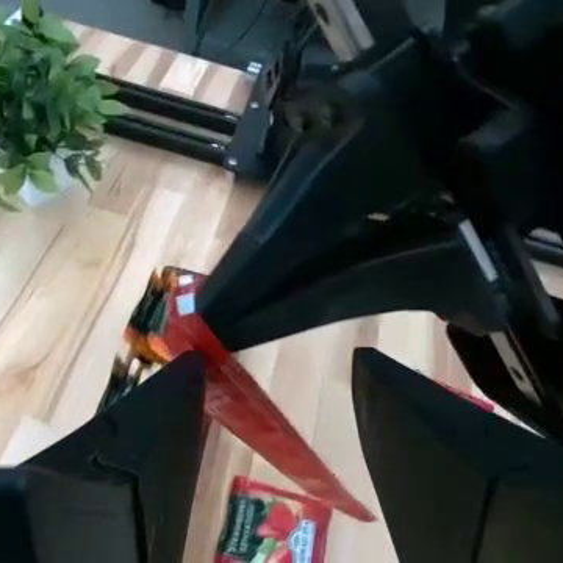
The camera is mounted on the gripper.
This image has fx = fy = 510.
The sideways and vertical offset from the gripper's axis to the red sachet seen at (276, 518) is 1.8 centimetres to the right and 22.4 centimetres down.
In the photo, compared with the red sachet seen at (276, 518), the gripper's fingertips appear higher.
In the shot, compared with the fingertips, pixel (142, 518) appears lower.
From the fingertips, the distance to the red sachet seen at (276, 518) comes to 29.2 centimetres.
